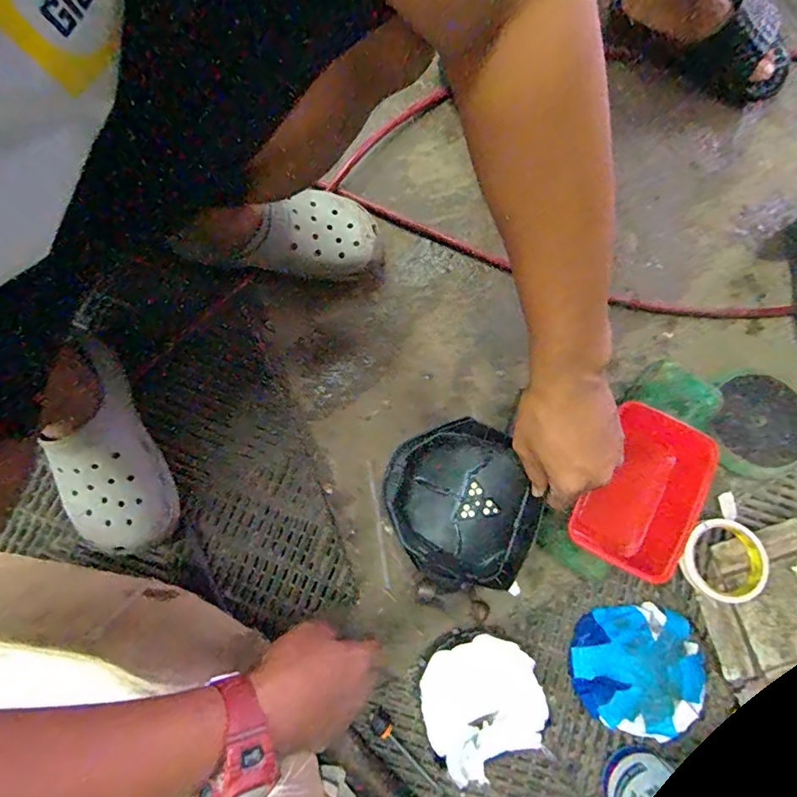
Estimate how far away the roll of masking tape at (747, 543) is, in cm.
57.9
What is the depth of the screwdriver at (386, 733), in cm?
54.4
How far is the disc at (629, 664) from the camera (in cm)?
56.1
